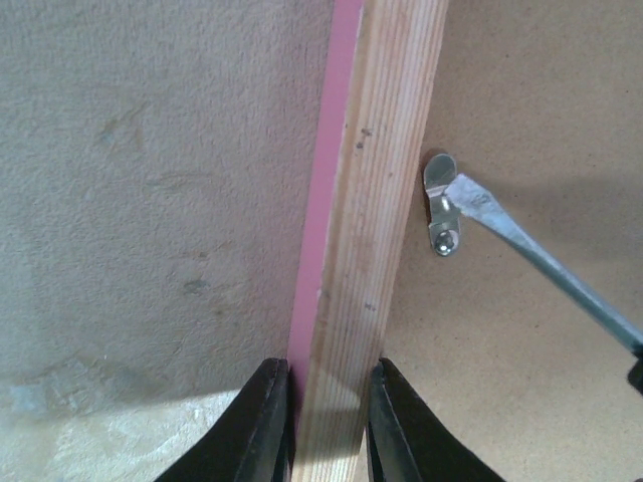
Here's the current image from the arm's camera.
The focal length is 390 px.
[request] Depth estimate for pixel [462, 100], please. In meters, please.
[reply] 0.081 m
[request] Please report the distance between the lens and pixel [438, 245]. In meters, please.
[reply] 0.090 m
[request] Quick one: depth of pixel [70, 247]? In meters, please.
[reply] 0.079 m
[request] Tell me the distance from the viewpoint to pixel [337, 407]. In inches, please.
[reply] 3.2 in
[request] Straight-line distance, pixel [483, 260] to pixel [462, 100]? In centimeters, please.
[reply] 3.8 cm
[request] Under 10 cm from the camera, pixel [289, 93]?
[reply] Yep
